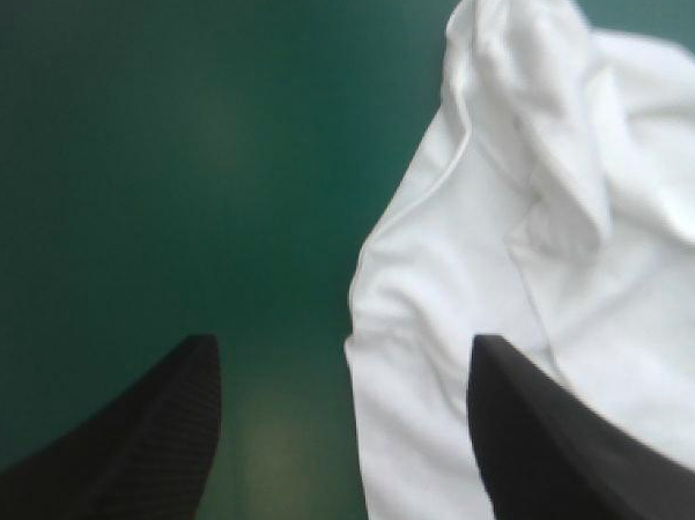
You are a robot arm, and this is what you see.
Identify whichever of pixel (100, 56) and pixel (436, 244) lies farther from the camera. Answer in a sentence. -> Pixel (100, 56) is deeper.
Pixel (10, 505) vs pixel (457, 446): is the first one nearer the camera? -> Yes
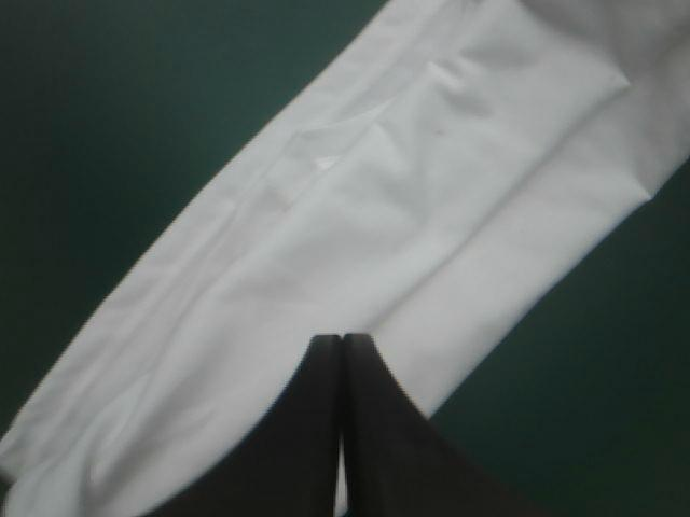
Identify whichever of pixel (598, 304) and pixel (322, 393) lies farther from the camera. Answer in a sentence. -> Pixel (598, 304) is deeper.
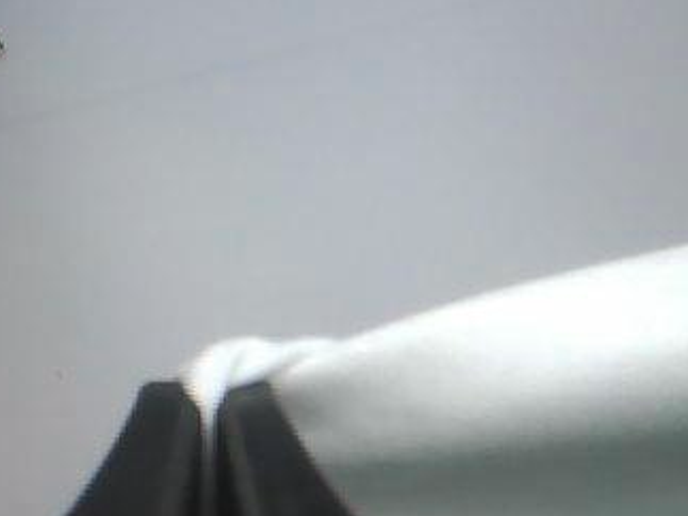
Identify whichever of pixel (473, 199) and pixel (24, 62) lies farther from the camera. Answer in a sentence. -> Pixel (24, 62) is deeper.
